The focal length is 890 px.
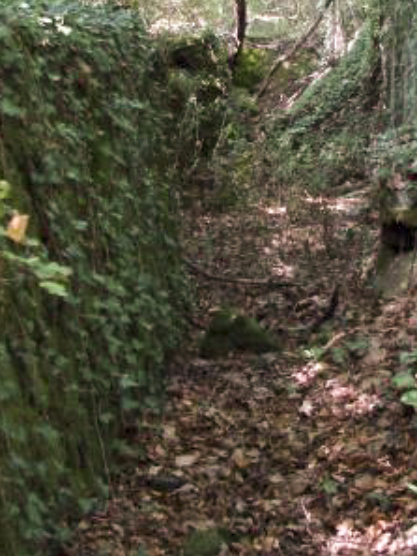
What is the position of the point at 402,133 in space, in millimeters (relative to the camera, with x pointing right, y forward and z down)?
(2095, 9351, -1540)

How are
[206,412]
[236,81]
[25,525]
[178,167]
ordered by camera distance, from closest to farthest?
[25,525] → [206,412] → [178,167] → [236,81]

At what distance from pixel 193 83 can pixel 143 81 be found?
14.4 ft

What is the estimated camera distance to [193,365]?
7674mm

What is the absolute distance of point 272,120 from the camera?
52.7 ft

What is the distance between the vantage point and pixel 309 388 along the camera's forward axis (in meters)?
6.94

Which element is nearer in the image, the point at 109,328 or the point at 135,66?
the point at 109,328

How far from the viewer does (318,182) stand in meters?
13.0

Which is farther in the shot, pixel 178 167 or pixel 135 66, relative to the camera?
pixel 178 167

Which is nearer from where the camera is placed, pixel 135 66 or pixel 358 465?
pixel 358 465

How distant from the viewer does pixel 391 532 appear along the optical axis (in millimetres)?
5048

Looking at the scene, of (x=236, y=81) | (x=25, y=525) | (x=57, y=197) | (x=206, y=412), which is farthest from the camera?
(x=236, y=81)

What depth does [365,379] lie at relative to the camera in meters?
6.70

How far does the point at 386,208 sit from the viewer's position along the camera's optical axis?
8391 mm

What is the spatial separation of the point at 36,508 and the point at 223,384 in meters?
2.91

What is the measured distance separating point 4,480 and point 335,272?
5.77m

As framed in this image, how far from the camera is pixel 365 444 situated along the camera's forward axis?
5939 millimetres

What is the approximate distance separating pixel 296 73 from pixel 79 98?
531 inches

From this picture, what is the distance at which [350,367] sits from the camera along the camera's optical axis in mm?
7011

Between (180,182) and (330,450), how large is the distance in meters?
6.31

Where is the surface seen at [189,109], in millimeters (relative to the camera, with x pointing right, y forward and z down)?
(-265, 12049, -2298)

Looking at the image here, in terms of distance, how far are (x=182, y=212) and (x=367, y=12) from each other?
7942mm

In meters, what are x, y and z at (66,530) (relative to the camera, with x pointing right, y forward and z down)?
(-0.71, 4.88, 1.26)
